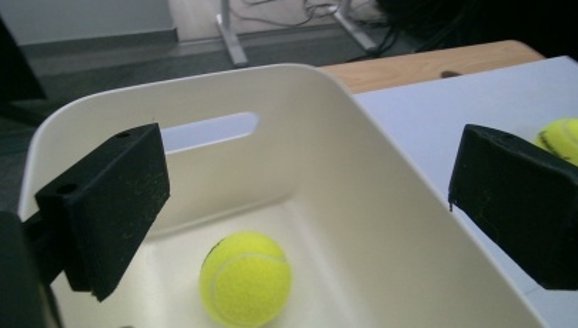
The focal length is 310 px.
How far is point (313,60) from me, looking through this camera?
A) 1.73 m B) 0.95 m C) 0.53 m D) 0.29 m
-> A) 1.73 m
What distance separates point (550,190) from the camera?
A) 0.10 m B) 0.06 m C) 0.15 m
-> B) 0.06 m
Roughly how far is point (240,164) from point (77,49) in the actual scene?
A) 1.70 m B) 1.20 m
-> A) 1.70 m
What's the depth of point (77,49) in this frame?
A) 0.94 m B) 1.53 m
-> B) 1.53 m
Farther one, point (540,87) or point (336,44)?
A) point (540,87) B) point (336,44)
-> B) point (336,44)
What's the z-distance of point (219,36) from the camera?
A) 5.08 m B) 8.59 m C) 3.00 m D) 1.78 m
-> D) 1.78 m
